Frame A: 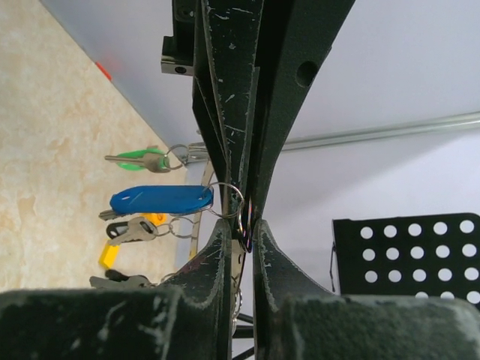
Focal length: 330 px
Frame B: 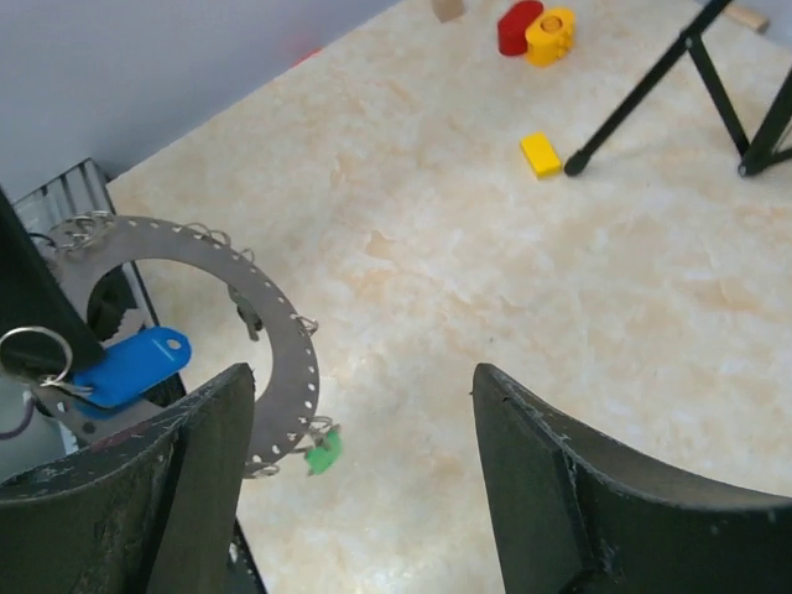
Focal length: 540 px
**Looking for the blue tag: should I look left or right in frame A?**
left

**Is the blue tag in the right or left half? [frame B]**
left

